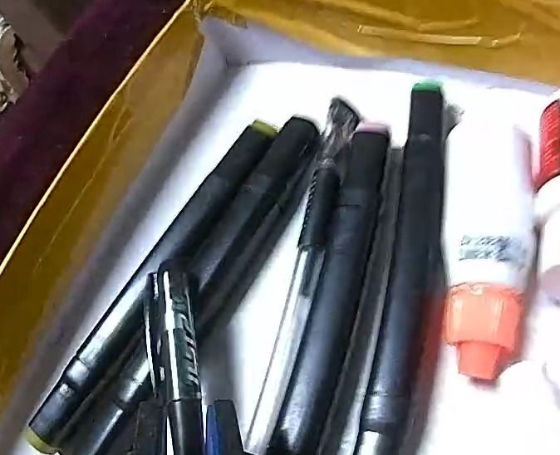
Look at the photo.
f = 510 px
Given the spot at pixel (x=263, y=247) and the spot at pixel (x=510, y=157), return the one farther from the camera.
The spot at pixel (x=263, y=247).
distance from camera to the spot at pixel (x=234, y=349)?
About 6 inches.
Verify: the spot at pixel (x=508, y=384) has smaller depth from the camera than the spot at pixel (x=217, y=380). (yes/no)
Yes.
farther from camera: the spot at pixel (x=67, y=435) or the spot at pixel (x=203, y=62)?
The spot at pixel (x=203, y=62).
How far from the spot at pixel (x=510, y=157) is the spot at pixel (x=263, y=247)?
About 3 inches.
